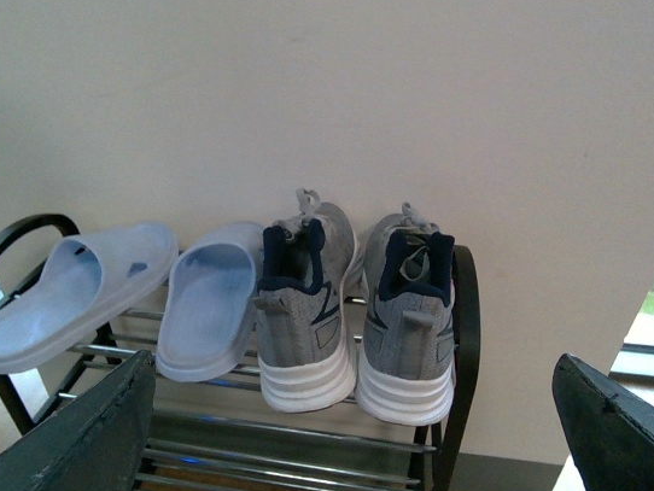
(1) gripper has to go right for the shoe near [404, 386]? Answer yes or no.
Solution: Yes.
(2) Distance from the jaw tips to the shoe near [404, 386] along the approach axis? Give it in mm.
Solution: 206 mm from the fingertips.
